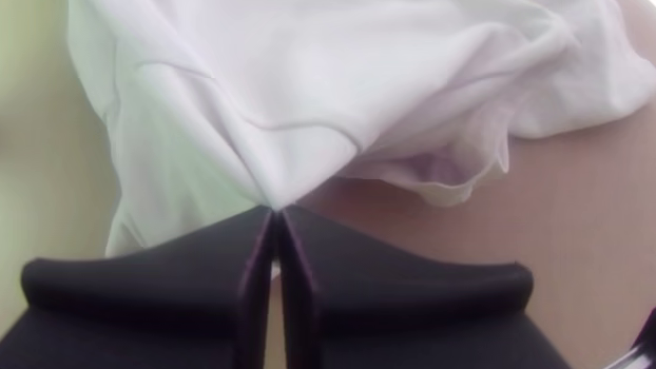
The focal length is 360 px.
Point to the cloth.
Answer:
(278, 34)

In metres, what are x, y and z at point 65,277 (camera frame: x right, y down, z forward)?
(-0.034, 0.014, 0.038)

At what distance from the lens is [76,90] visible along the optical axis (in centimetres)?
26.9

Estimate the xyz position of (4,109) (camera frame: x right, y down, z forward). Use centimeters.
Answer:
(-36.5, -6.7, 28.4)

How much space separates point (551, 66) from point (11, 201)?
1.548 ft

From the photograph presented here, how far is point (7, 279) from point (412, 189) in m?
0.38

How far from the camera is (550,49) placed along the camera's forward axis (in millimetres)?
178

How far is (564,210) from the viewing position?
0.683 feet

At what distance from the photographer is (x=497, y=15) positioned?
18.6 cm

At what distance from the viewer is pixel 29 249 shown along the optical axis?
0.25 m

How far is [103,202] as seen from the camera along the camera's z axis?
0.25 metres

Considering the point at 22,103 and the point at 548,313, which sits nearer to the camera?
the point at 548,313

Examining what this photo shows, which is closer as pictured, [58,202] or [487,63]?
[487,63]

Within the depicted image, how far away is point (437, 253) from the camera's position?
216 mm

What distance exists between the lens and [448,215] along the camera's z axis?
0.22 metres

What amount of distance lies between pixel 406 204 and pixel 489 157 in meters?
0.06

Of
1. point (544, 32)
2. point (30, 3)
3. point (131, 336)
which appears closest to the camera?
point (131, 336)

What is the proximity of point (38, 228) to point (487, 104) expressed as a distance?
0.37m
